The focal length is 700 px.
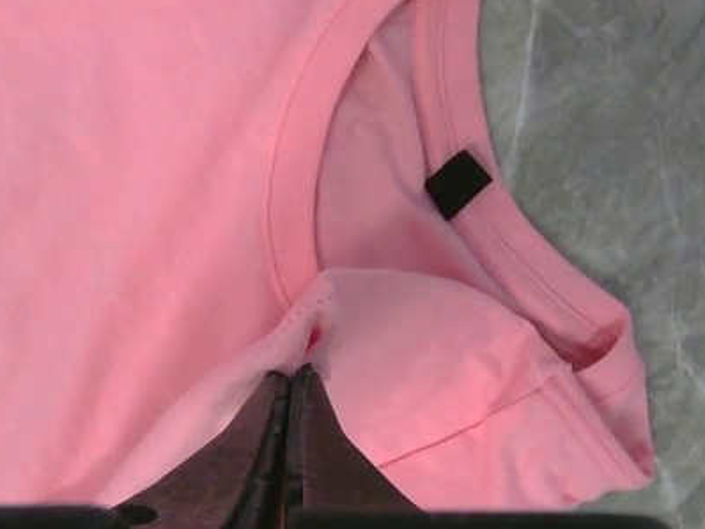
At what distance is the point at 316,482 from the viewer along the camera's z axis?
8.6cm

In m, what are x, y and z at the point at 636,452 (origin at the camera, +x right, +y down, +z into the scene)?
(0.109, 0.072, 0.267)

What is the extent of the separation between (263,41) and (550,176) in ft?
0.363

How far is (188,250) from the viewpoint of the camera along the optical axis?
0.832 ft

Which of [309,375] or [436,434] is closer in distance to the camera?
[309,375]

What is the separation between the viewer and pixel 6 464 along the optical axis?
268 mm

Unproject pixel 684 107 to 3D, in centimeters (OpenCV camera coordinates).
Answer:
(11.5, -5.4, 24.9)

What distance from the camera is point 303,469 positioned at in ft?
0.295

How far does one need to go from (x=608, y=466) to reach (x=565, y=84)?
0.138 m

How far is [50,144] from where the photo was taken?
9.60 inches

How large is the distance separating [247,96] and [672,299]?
6.78 inches

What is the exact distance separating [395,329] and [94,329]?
0.373 ft

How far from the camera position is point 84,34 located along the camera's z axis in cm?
23.7

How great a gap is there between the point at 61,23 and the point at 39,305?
0.101 metres

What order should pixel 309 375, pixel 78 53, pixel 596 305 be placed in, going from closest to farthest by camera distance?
pixel 309 375
pixel 78 53
pixel 596 305

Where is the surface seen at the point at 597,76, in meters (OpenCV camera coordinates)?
(0.084, -0.064, 0.246)

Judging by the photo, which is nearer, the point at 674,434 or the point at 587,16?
the point at 587,16

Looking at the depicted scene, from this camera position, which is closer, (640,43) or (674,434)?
(640,43)

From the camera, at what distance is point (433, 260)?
0.844 feet

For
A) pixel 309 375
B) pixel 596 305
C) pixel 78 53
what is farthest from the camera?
pixel 596 305

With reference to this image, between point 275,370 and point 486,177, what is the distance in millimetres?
131

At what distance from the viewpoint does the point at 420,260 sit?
25.7 cm

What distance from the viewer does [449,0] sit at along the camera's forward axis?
0.785ft
